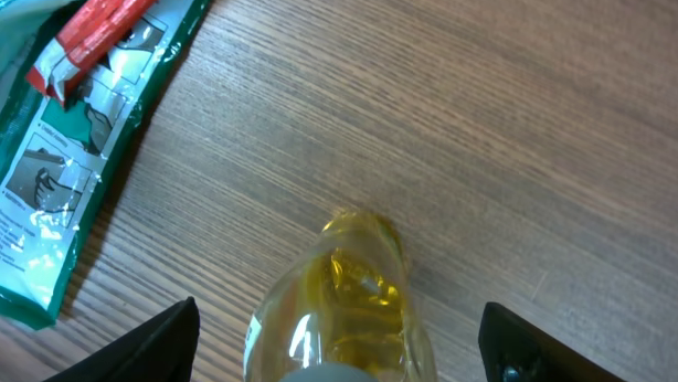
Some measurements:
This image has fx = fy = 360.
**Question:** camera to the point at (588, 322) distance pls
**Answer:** 19.4 cm.

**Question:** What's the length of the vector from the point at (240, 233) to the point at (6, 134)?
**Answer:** 15.9 cm.

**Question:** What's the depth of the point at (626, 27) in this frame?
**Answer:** 18.5 cm.

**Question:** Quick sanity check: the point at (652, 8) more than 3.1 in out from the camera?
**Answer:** Yes.

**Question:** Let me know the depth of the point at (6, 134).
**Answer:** 21.9 cm.

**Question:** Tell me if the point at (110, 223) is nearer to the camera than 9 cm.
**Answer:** No.

